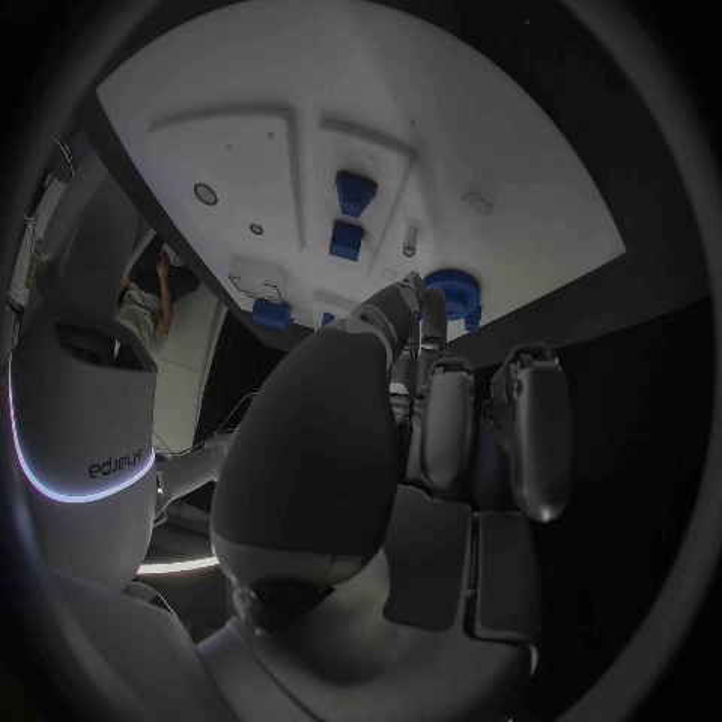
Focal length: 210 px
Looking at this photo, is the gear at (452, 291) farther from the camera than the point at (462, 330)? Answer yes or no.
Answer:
no
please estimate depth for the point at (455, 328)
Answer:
265 millimeters
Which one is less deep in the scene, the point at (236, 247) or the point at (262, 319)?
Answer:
the point at (236, 247)
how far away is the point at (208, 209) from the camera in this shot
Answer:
125 millimeters
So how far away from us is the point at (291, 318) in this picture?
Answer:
355 millimeters
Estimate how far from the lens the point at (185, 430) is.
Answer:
1220 millimeters
